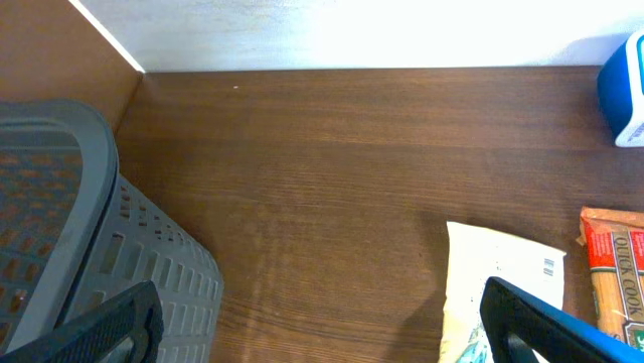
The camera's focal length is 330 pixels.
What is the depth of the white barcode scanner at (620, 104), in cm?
43.2
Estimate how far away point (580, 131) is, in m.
0.444
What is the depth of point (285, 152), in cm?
51.6
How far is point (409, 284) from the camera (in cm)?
39.9
